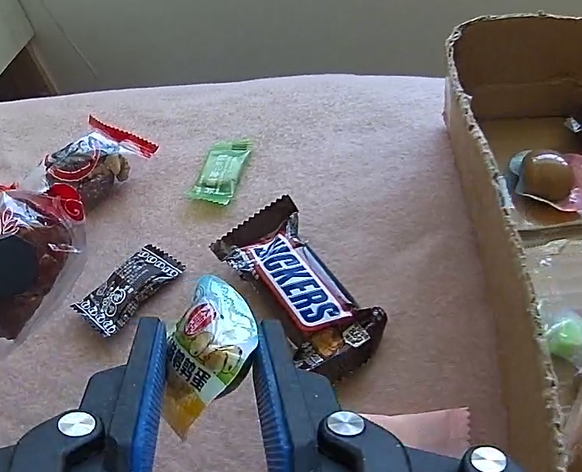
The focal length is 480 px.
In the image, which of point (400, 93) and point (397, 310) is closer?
point (397, 310)

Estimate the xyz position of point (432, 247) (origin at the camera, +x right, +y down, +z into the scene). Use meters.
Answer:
(0.064, 0.006, 0.210)

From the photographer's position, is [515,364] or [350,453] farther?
[515,364]

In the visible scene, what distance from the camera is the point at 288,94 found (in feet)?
0.930

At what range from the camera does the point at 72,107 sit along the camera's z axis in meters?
0.313

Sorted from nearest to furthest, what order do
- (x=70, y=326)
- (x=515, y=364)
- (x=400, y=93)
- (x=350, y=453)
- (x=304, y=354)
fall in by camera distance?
(x=350, y=453)
(x=515, y=364)
(x=304, y=354)
(x=70, y=326)
(x=400, y=93)

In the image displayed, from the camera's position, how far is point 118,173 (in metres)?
0.249

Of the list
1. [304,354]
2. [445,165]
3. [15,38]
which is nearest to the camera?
[304,354]

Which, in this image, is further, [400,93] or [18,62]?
[18,62]

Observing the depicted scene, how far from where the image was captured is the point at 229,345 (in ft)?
0.358

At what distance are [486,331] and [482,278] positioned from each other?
0.081 feet

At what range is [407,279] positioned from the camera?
203 mm

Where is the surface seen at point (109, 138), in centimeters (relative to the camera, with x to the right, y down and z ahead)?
(-10.0, -5.5, 24.8)

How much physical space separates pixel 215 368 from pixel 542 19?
224mm

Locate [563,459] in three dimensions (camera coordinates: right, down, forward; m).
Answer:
(0.069, 0.054, 0.094)

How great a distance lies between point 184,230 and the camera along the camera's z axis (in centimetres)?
23.5

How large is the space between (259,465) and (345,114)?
0.189 meters

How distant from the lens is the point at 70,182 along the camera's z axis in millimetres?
228

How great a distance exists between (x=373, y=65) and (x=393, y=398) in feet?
2.024

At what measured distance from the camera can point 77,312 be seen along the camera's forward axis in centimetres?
21.2

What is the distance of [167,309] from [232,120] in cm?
12.6

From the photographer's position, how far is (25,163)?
284mm

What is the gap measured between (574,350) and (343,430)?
12.8cm
